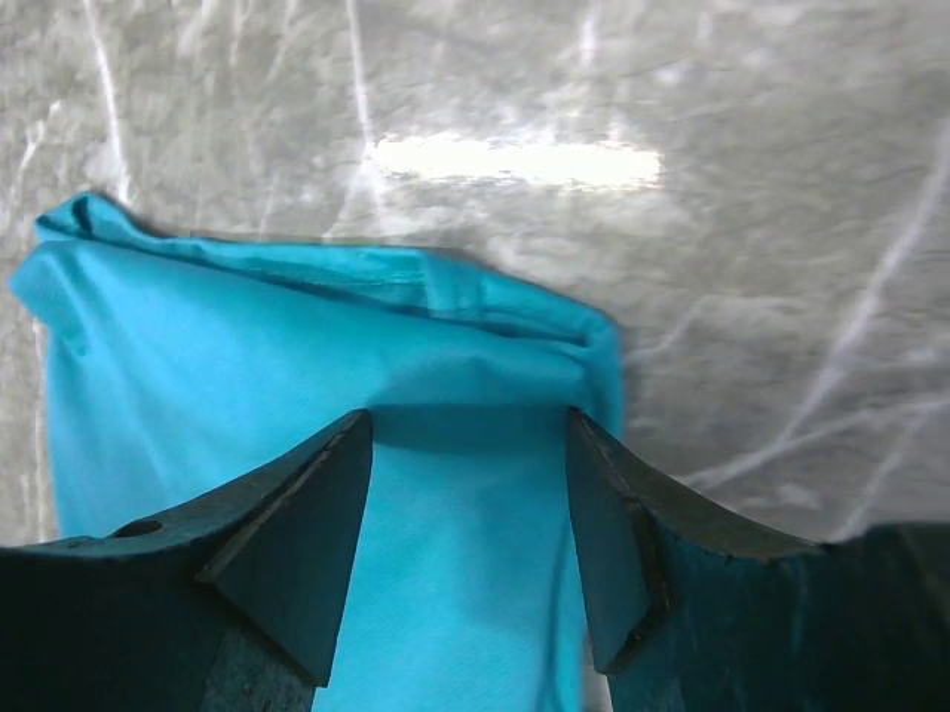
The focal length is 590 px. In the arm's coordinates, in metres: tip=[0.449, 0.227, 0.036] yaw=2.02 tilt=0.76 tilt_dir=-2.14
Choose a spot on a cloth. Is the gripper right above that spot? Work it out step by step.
Cloth: pixel (202, 355)
Going straight down, the gripper lands at: (471, 421)
Error right in the picture ≈ -0.090 m
Error up in the picture ≈ 0.010 m
Picture right, in the arm's axes = (cos(yaw), sin(yaw)) = (cos(2.02), sin(2.02)) = (-0.434, 0.901)
Picture up, in the arm's axes = (-sin(yaw), cos(yaw)) = (-0.901, -0.434)
Move = error right × picture right + error up × picture up = -0.090 × (-0.434, 0.901) + 0.010 × (-0.901, -0.434) = (0.030, -0.085) m
New position = tip + move = (0.449, 0.227) + (0.030, -0.085) = (0.479, 0.142) m
Distance to move = √(0.030² + (-0.085)²) = 0.090 m
Lined up (within 0.02 m)? 0.090 ≥ 0.02, so no
